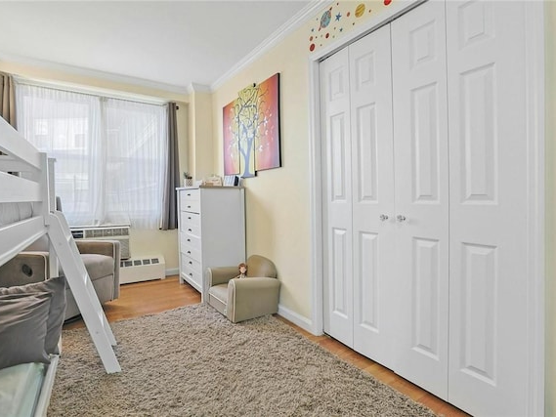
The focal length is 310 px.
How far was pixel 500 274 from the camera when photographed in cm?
136

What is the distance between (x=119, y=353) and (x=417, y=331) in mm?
1845

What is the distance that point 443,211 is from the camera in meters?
1.56

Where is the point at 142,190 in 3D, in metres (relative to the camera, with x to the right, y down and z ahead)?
(-1.73, -0.22, 3.90)

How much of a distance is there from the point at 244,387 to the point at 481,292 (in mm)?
1258

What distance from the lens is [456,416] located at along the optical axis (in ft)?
4.87

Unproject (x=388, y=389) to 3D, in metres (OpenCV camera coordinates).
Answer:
(0.58, 0.95, 1.65)

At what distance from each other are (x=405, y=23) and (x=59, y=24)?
2617 millimetres

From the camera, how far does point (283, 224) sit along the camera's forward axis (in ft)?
8.82

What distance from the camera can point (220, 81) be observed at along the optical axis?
3.74 m

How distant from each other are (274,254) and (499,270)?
176cm

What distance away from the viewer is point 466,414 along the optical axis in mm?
1497

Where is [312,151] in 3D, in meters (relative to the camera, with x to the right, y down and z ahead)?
(0.25, -0.42, 2.30)

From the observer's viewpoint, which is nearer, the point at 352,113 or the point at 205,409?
the point at 205,409

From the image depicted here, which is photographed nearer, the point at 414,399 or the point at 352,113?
the point at 414,399

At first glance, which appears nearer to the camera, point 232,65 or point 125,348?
point 125,348

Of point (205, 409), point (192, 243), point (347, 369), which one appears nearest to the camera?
point (205, 409)

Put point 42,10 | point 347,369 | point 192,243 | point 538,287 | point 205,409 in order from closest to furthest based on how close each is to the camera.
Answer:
1. point 538,287
2. point 205,409
3. point 347,369
4. point 42,10
5. point 192,243

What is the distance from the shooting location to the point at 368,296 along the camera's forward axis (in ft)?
6.55

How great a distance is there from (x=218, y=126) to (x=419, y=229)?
2869mm

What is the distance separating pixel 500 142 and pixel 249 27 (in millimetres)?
2109

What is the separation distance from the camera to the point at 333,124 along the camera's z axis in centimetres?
219

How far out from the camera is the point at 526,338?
128 centimetres
